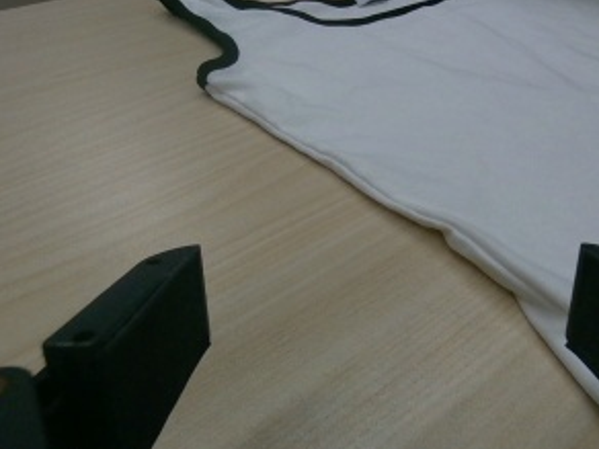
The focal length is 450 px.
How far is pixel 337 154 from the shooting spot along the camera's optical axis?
20.3 cm

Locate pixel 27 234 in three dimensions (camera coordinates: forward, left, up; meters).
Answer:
(0.189, 0.107, -0.004)

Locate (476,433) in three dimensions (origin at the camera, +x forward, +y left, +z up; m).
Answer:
(0.113, -0.047, -0.056)

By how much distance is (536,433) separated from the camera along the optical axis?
0.110 meters

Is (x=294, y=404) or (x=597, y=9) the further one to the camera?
(x=597, y=9)

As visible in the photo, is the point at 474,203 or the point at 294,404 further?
the point at 474,203

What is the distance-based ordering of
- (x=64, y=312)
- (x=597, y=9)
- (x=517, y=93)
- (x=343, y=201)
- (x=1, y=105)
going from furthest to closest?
1. (x=597, y=9)
2. (x=1, y=105)
3. (x=517, y=93)
4. (x=343, y=201)
5. (x=64, y=312)

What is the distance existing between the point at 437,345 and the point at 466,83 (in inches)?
6.65

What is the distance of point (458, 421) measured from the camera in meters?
0.116

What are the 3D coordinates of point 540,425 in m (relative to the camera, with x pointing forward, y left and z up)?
(0.112, -0.065, -0.054)

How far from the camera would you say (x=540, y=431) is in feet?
0.363

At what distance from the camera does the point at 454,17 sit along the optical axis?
12.57 inches

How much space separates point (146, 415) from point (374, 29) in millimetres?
304

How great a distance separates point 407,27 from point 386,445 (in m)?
0.285

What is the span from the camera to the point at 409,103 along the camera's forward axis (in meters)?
0.231

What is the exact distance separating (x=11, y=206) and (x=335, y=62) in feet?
0.615

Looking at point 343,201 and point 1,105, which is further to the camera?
point 1,105

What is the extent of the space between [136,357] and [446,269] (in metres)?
0.113

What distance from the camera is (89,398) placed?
0.209 ft

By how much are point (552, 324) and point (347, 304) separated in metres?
0.066

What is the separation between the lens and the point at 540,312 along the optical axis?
0.135m

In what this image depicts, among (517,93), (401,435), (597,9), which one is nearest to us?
(401,435)

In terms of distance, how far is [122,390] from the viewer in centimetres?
6.7
